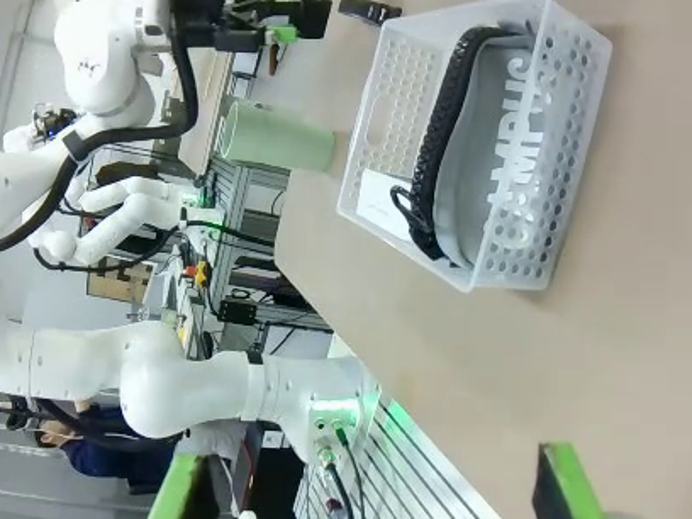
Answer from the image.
**how much deeper in the frame is the spot at pixel [246, 43] than the spot at pixel [470, 109]**
14.1 inches behind.

**What is the direct line distance between the spot at pixel [246, 43] and the spot at pixel [470, 109]?**
approx 18.1 inches

**Guess how far the spot at pixel [384, 14] is from the lens.**
About 30.5 inches.

**Which is farther away in this picture, the spot at pixel [680, 190] or the spot at pixel [353, 287]?**
It would be the spot at pixel [353, 287].

**What is the distance between the spot at pixel [353, 287] and the spot at pixel [200, 250], measured point to point?**
My estimate is 75.6 inches.

**Find the distance between the spot at pixel [423, 177] and the camera.**
Around 16.9 inches.

**What distance separates the spot at pixel [680, 190] from the spot at pixel [423, 177]?**
The distance is about 7.0 inches.

**What's the depth of the spot at pixel [200, 250] in this frame?**
I'd estimate 101.9 inches.

